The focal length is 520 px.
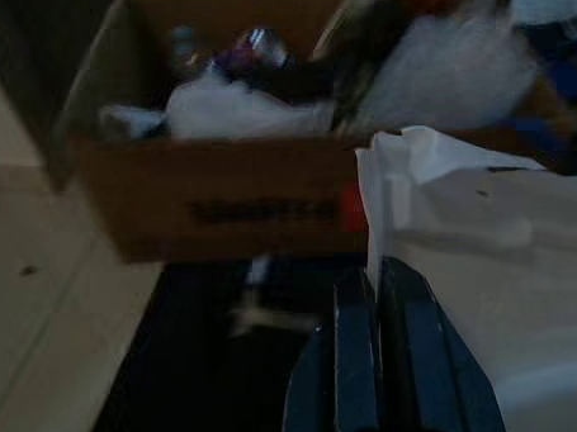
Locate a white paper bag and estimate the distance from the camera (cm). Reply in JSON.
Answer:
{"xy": [537, 327], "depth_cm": 13.1}

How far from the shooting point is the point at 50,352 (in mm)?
985

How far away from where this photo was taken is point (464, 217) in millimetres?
133

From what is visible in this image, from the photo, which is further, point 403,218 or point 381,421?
point 403,218

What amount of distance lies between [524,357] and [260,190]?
0.38 meters

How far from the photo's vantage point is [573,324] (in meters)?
0.13

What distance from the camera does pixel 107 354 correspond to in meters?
0.97

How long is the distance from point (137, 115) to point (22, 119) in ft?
2.43

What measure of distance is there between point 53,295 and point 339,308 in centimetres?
110.3

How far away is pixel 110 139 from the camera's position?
54.0 cm

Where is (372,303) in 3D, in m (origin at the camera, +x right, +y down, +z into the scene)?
(0.014, 0.015, 0.087)

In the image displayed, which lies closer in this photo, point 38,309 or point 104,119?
point 104,119

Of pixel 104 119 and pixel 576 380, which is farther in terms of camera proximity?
pixel 104 119

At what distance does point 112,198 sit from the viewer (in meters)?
0.50

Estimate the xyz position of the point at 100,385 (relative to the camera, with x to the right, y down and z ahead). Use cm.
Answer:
(-32.1, 29.2, 92.9)

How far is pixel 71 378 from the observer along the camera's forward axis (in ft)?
3.10

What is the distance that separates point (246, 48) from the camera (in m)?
0.61

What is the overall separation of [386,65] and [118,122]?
277mm
